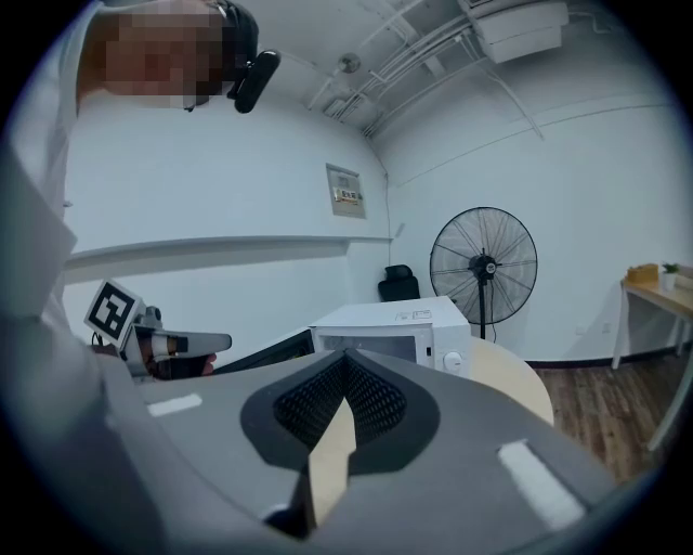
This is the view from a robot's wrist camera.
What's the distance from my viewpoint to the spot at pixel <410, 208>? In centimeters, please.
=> That's 172.2 cm.
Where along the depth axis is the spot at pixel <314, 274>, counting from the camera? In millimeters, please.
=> The camera is 1367 mm from the spot at pixel <314, 274>.
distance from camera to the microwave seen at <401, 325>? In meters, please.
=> About 0.370 m from the camera.
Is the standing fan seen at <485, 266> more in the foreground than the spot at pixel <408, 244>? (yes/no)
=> Yes
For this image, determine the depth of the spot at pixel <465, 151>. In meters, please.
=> Roughly 1.168 m.
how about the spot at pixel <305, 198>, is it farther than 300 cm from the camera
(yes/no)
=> No
